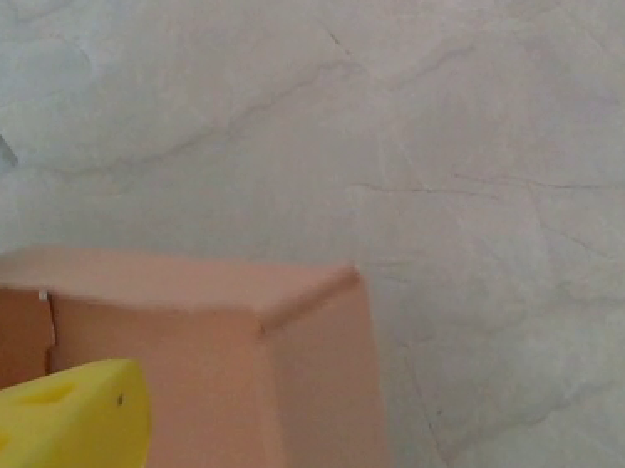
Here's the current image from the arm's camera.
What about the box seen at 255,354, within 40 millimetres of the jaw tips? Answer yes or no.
no
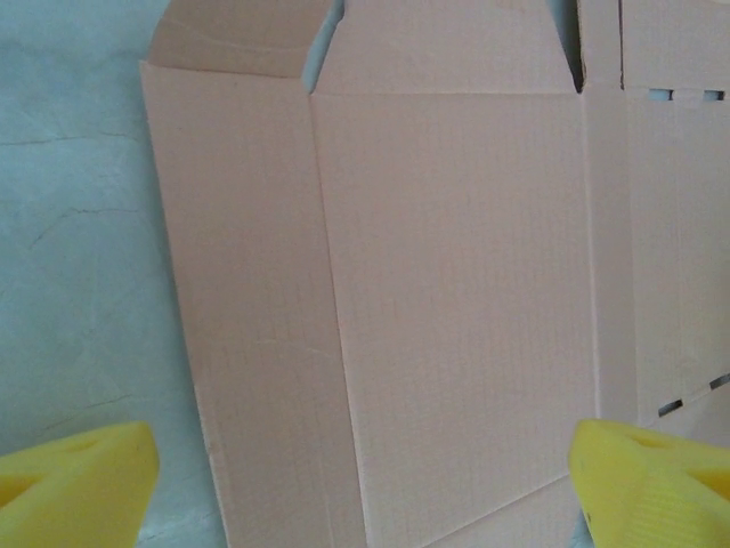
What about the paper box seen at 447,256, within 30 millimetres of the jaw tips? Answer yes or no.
no
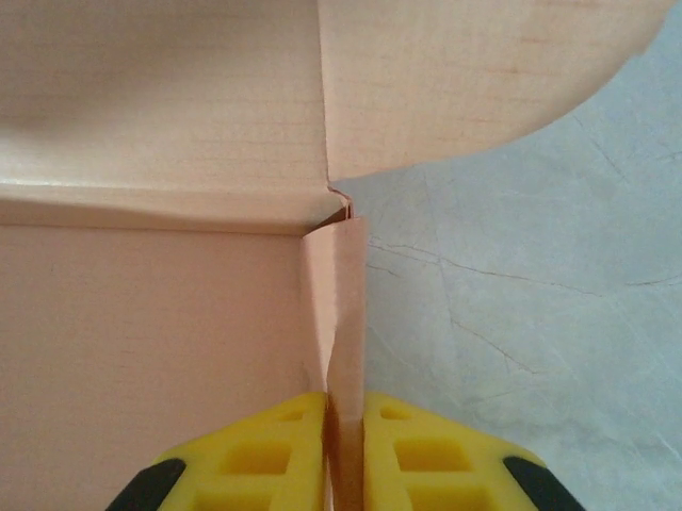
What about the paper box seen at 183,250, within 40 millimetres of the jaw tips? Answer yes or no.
no
